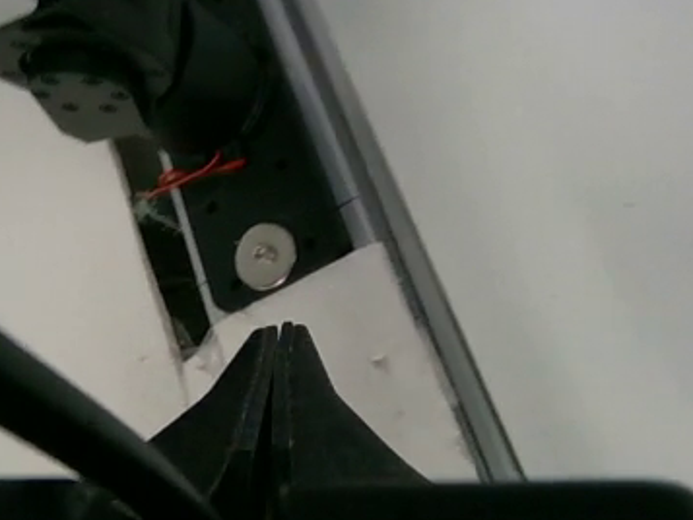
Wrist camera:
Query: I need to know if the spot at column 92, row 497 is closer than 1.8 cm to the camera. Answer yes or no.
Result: no
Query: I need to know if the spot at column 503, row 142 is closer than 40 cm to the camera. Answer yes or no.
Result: yes
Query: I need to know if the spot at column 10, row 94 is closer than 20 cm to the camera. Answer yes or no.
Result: no
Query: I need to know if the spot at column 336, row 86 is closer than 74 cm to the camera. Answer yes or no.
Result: yes
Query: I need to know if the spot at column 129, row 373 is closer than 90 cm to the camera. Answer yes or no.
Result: yes
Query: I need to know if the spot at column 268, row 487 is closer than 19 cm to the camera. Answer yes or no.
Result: yes
